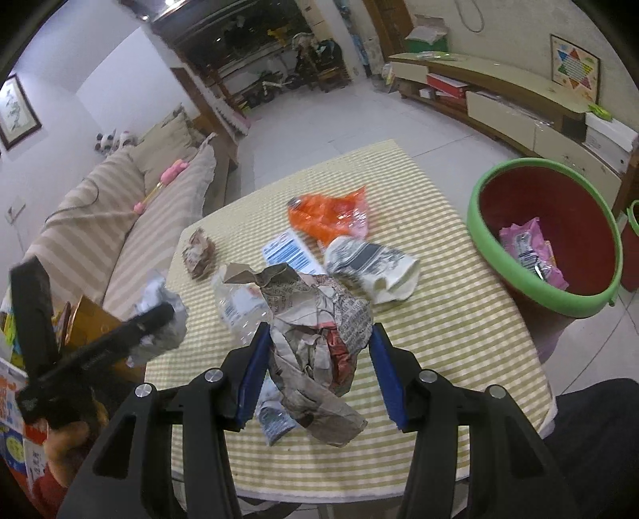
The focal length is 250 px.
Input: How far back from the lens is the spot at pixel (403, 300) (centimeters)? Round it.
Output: 24 cm
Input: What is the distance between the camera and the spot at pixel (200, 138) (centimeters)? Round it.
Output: 145 cm
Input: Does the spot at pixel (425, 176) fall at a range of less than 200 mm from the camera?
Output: No
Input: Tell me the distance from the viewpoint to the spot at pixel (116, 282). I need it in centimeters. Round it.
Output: 77 cm
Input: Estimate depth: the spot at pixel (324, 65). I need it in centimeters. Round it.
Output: 217 cm
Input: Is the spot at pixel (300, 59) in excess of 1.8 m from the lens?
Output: Yes
